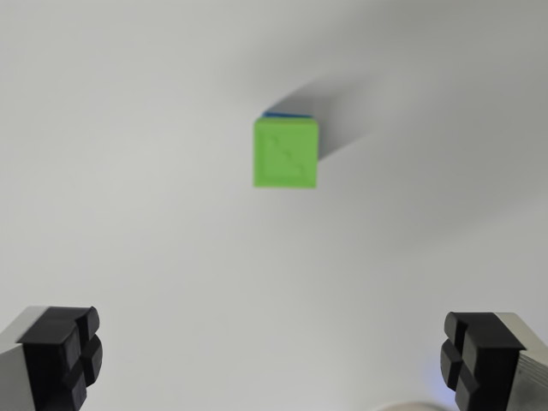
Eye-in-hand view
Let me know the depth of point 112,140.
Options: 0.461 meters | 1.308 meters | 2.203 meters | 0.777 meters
0.461 meters
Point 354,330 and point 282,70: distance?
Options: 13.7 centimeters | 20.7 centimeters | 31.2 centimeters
31.2 centimeters
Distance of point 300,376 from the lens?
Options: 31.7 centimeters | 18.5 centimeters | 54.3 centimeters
54.3 centimeters
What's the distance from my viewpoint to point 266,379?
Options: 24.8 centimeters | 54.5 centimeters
54.5 centimeters
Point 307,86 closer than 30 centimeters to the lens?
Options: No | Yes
No
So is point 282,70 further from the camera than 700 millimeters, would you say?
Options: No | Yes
No
